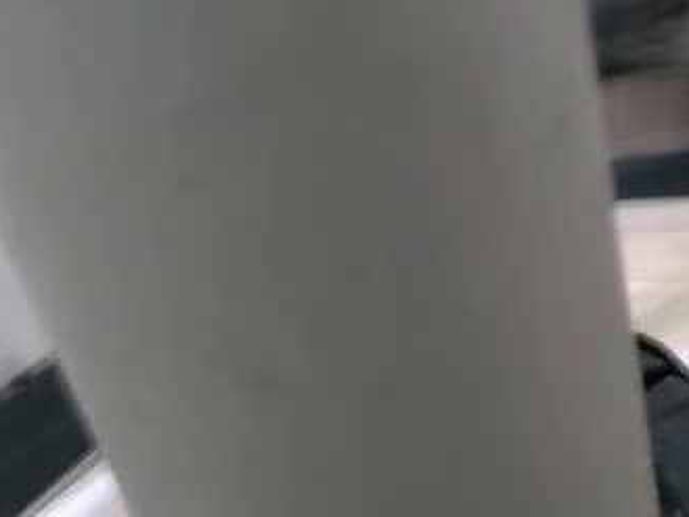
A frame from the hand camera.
(1) How much distance separates the camera from the spot at column 445, row 84? Use centimeters.
Solution: 4.9
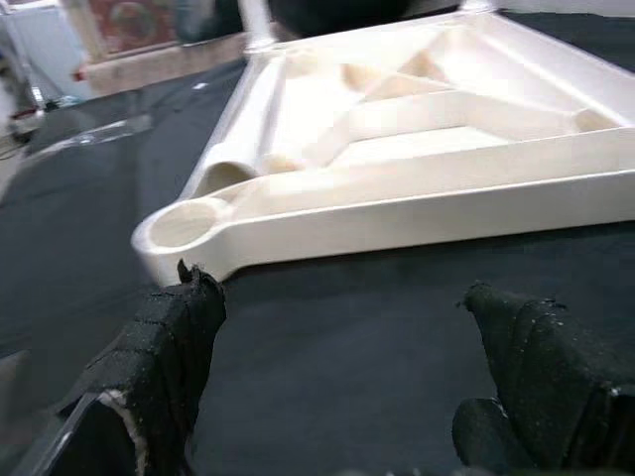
(2) How much distance separates the camera from the spot at column 82, row 185? Use centimeters.
Solution: 40.6
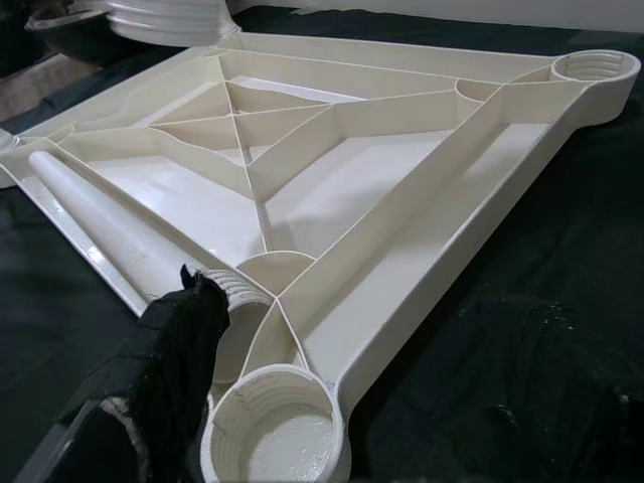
(3) How much distance separates the camera from the spot at column 285, row 79? Use centimeters.
Solution: 47.6
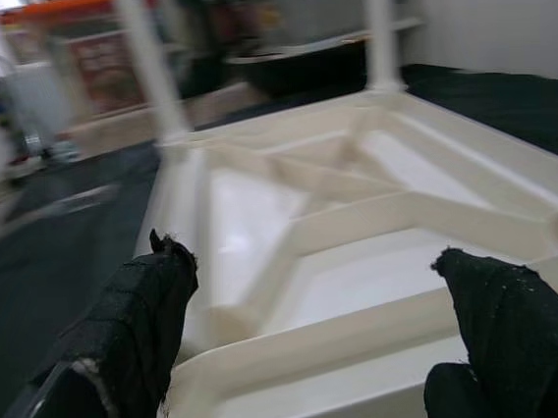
(4) How much distance separates the camera from the spot at column 482, row 358? Use centimeters.
Solution: 8.1
